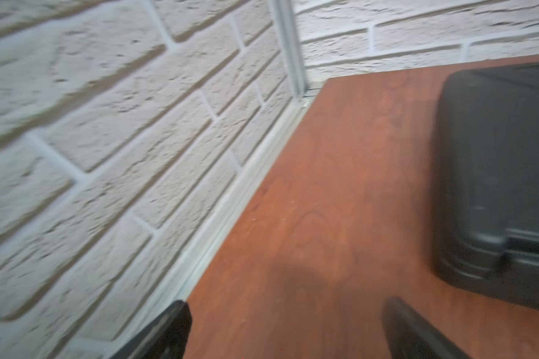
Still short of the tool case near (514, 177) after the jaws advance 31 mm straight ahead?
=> yes
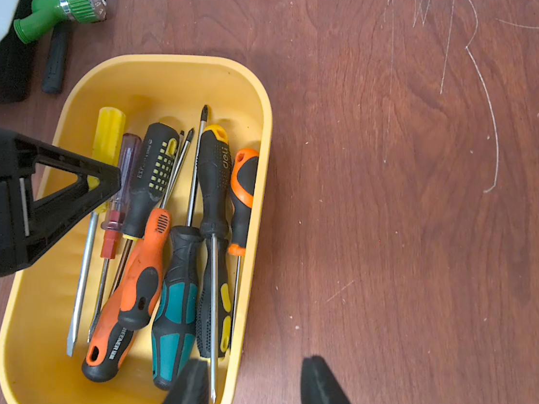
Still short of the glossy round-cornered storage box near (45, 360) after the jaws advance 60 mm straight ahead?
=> yes
